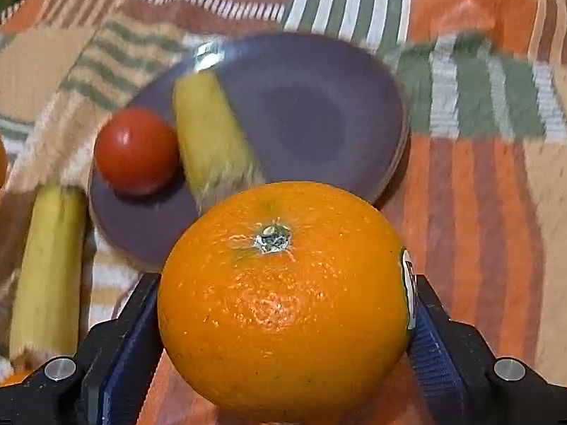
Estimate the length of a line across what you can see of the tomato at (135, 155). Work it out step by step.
True size: about 5.2 cm
Opposite edges: (130, 107), (141, 198)
Apparent size = sqrt((141 - 130)^2 + (198 - 107)^2) = 92 px
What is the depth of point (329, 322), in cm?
8.4
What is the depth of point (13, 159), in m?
0.31
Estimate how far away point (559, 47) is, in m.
0.30
